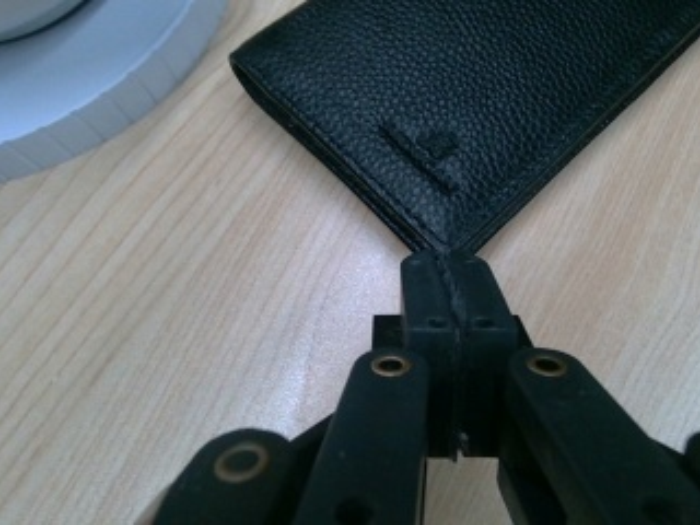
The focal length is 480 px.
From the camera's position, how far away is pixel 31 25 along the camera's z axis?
0.496ft

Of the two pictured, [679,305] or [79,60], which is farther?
[79,60]

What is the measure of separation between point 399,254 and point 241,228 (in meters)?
0.05

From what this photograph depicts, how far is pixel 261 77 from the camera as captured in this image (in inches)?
5.52

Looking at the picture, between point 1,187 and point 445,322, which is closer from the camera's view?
point 445,322

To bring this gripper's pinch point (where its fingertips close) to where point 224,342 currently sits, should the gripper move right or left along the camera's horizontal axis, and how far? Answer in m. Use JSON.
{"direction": "left", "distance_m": 0.054}

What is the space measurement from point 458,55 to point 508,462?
0.370ft

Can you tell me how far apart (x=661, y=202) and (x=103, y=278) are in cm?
16.5

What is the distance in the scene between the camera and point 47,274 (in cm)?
14.5

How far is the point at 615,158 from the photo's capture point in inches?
5.48

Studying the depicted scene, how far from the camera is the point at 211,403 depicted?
128 millimetres

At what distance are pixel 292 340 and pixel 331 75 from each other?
0.251ft

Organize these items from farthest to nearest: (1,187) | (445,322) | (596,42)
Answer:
(1,187) > (596,42) > (445,322)

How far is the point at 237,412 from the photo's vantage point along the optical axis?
0.415 feet

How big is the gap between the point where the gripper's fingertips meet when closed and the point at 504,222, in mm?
36

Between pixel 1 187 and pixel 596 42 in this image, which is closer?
pixel 596 42

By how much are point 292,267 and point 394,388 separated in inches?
3.03

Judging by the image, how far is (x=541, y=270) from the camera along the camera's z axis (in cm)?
13.0

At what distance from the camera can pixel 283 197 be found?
146 millimetres

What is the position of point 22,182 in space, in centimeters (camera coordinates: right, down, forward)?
(-10.1, -2.5, 15.6)

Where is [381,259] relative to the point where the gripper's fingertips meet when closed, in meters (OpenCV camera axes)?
(-0.010, -0.008, 0.024)

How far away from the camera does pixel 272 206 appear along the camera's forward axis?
0.476 ft

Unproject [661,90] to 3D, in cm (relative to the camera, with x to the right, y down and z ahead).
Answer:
(10.1, -5.6, 14.5)

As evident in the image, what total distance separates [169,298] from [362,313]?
0.06m

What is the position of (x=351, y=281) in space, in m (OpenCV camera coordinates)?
(0.001, 0.005, 0.135)

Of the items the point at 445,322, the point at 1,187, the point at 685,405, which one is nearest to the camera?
the point at 445,322

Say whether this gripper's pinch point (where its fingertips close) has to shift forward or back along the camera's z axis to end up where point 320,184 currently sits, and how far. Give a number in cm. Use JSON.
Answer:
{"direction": "forward", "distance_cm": 3.4}
